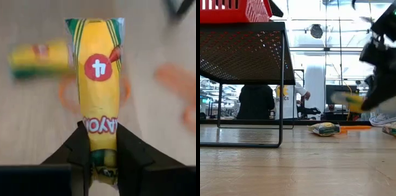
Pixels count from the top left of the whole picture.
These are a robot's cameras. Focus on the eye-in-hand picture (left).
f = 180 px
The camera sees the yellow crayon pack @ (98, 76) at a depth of 8.7 centimeters.
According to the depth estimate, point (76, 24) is 9.8 centimeters from the camera.
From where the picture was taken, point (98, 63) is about 8.9 centimeters away.
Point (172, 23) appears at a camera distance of 22.6 centimeters.
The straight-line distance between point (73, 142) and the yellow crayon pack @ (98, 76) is 3.4 centimeters.
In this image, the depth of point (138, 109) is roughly 17.4 centimeters.
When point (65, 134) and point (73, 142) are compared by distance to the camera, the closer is point (73, 142).
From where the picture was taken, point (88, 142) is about 7.6 centimeters away.
